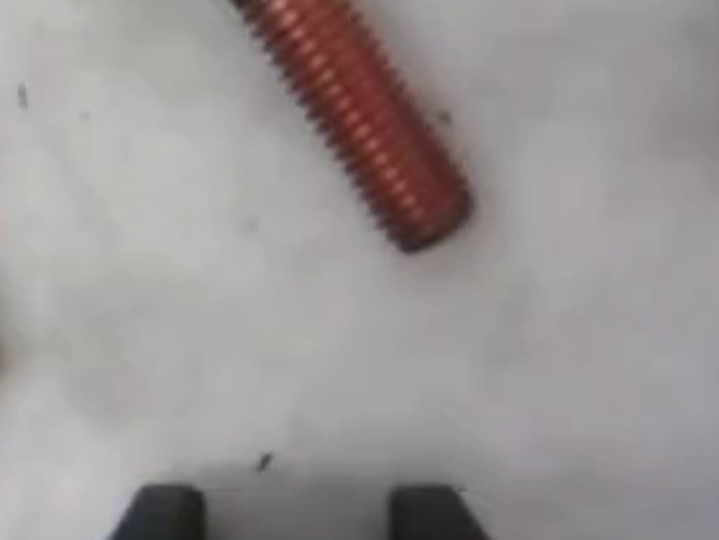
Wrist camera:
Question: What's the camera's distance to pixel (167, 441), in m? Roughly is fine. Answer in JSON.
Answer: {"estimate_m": 0.12}

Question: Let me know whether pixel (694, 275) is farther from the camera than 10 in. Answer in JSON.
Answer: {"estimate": false}

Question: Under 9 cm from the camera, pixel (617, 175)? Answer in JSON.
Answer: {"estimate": false}

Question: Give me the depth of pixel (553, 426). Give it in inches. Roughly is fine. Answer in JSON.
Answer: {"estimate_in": 5}

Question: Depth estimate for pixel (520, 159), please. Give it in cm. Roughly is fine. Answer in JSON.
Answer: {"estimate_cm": 12}

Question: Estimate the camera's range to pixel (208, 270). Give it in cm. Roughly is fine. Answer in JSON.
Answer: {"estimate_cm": 12}

